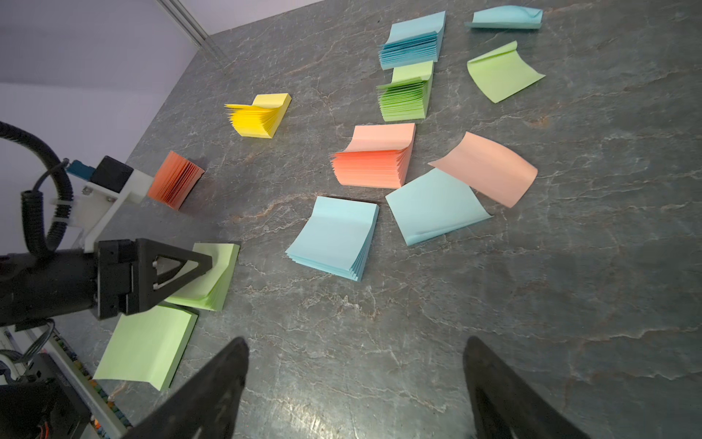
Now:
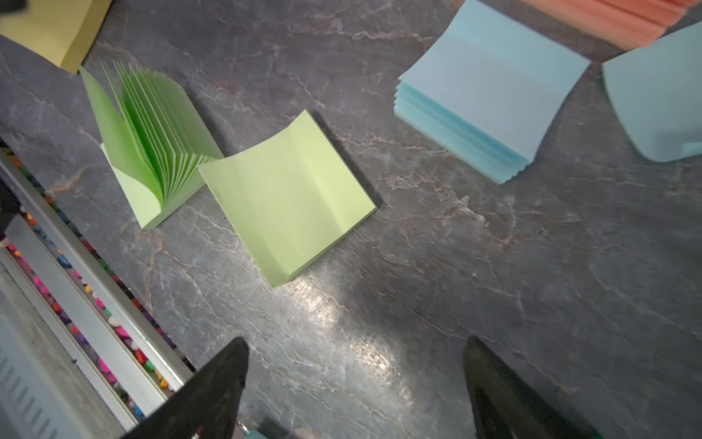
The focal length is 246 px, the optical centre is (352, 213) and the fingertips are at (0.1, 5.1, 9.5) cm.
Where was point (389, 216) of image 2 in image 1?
[308, 326]
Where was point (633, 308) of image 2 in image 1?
[455, 329]
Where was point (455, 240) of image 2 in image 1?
[347, 326]
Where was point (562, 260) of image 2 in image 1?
[406, 314]
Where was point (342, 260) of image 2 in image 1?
[286, 369]
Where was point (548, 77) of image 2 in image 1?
[361, 218]
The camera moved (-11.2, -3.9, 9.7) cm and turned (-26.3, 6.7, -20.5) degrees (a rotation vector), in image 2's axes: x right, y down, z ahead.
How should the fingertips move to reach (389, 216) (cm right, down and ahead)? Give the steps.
Same point in image 1: (308, 326)
Lens distortion: small
Corrected for the turn = (308, 326) rotated by (26.3, -6.7, 20.5) degrees = (266, 184)
Parallax in x = 266 - 389 = -123 px
Pixels from centre = 266 - 352 = -86 px
Depth = (focal length · move right - pixels from centre · move ahead) / parallax = (246 · (-11.2) - (-86) · 9.7) / (-123) = (-2755.2 - (-834.2)) / (-123) = -1921 / (-123) = 15.6 cm
Right of the camera = (x - centre x) · depth / focal length = (389 - 352) · 15.6 / 246 = 2.3 cm
Down from the camera = (y - centre y) · depth / focal length = (216 - 213) · 15.6 / 246 = 0.2 cm
From the fingertips = (right, down, depth) - fingertips = (2.3, 0.2, 15.6) - (0.1, 5.1, 9.5) = (2.2, -4.9, 6.1) cm
Between the fingers? no
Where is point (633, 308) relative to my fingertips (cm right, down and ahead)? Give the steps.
Same point in image 1: (455, 329)
Lens distortion: small
Corrected for the turn = (455, 329) rotated by (26.3, -6.7, 20.5) degrees = (392, 228)
Parallax in x = 392 - 633 = -241 px
Pixels from centre = 392 - 352 = 40 px
Depth = (focal length · move right - pixels from centre · move ahead) / parallax = (246 · (-11.2) - 40 · 9.7) / (-241) = (-2755.2 - 388) / (-241) = -3143.2 / (-241) = 13.0 cm
Right of the camera ≈ 14.9 cm
Down from the camera ≈ 4.8 cm
From the fingertips = (right, down, depth) - fingertips = (14.9, 4.8, 13.0) - (0.1, 5.1, 9.5) = (14.8, -0.3, 3.5) cm
Between the fingers? no
